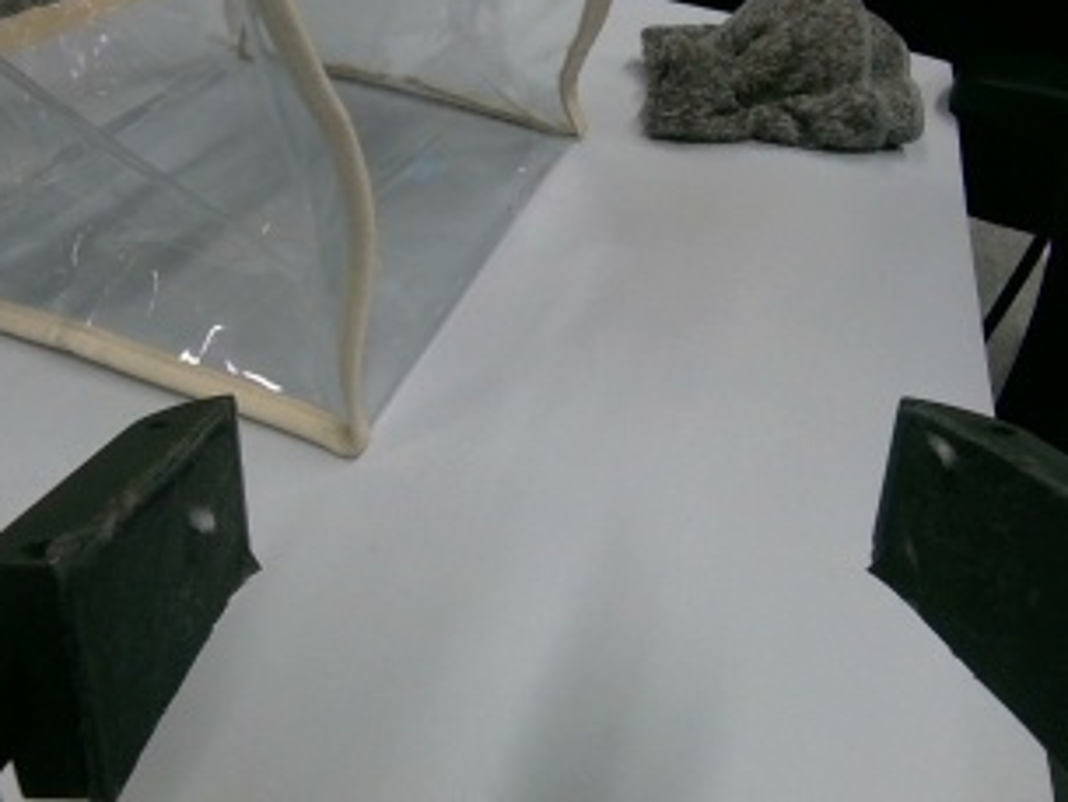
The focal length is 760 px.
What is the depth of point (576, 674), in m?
0.20
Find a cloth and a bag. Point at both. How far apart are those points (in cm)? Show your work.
Cloth: at (782, 68), depth ≈ 41.7 cm
Bag: at (187, 225), depth ≈ 31.5 cm
Offset across the image ≈ 30.6 cm
Depth offset = 41.7 - 31.5 = 10.2 cm
Straight-line distance = √(offset across the image² + depth offset²) = √(30.6² + 10.2²) = 32.3 cm
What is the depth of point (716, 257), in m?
0.34
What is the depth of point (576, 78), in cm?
39.0
